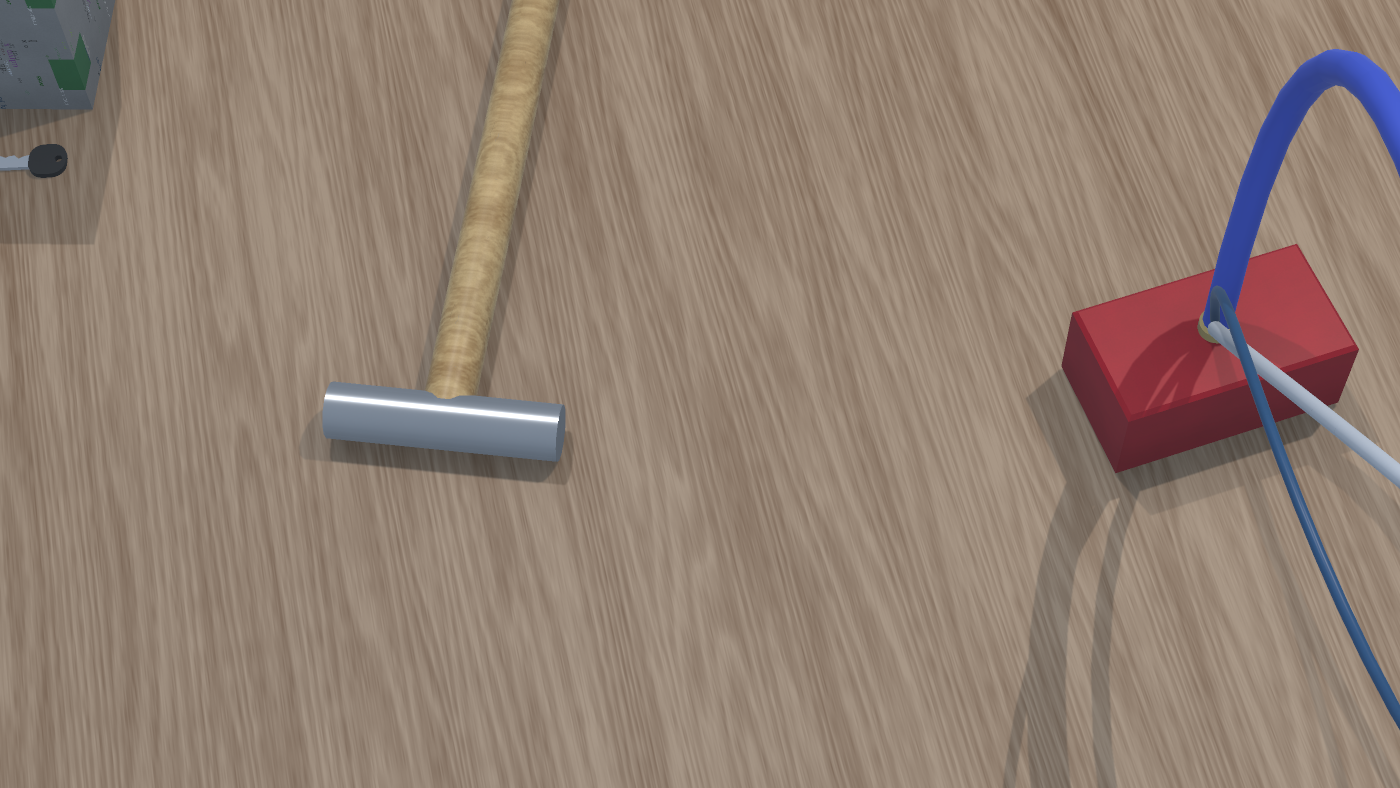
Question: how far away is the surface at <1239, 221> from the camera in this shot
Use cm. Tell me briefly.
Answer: Approximately 103.5 centimeters.

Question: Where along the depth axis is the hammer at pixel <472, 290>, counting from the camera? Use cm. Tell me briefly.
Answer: The camera is 113.7 centimeters from the hammer at pixel <472, 290>.

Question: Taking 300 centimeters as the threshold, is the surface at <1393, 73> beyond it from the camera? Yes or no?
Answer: No.

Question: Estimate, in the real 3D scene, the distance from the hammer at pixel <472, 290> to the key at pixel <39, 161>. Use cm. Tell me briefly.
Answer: About 24.9 centimeters.

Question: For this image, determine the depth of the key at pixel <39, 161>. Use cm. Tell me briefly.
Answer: That's 121.2 centimeters.

